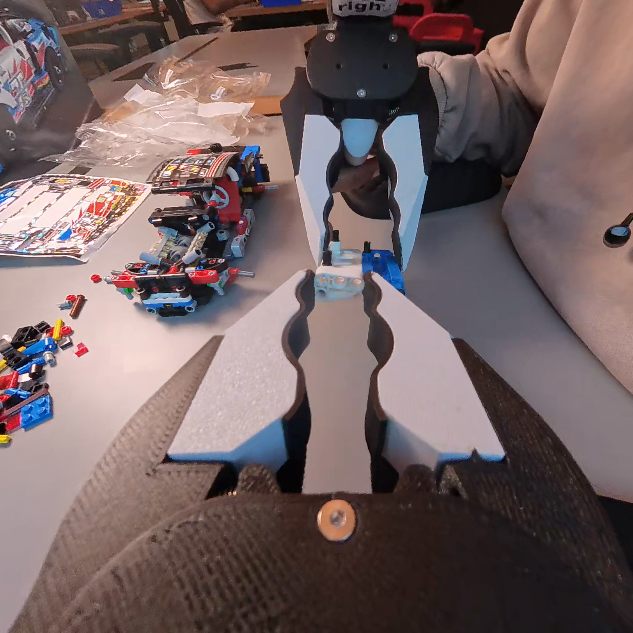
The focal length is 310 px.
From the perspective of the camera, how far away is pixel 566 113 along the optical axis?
222 millimetres

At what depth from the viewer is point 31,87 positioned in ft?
1.61

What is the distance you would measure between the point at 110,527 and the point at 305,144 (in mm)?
210

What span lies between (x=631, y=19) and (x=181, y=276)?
353 mm

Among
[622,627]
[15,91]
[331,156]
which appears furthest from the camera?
[15,91]

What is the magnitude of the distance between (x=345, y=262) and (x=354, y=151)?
11.1 cm

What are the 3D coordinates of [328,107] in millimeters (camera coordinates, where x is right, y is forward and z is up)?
(10, 209, 144)

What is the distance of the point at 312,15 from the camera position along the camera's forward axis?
2.20 meters

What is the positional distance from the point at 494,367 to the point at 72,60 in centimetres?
78.1

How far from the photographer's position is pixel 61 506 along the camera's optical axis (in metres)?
0.19

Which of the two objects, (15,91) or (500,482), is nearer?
(500,482)

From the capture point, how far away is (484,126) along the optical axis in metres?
0.30

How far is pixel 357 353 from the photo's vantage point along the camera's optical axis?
8.91 inches

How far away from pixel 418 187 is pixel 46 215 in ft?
1.38

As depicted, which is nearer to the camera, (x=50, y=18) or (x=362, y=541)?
(x=362, y=541)

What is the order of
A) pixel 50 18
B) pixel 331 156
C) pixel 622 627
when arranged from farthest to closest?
1. pixel 50 18
2. pixel 331 156
3. pixel 622 627

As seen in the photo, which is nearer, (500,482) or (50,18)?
(500,482)

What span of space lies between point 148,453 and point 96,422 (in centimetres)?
18.8

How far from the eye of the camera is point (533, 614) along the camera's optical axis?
0.133ft

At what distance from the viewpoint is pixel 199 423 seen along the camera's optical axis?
72mm

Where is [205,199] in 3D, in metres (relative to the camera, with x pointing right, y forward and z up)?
(-0.104, 0.309, 0.114)

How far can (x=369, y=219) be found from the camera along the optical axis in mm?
342

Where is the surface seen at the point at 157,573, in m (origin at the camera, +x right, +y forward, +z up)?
(-0.022, 0.048, -0.036)
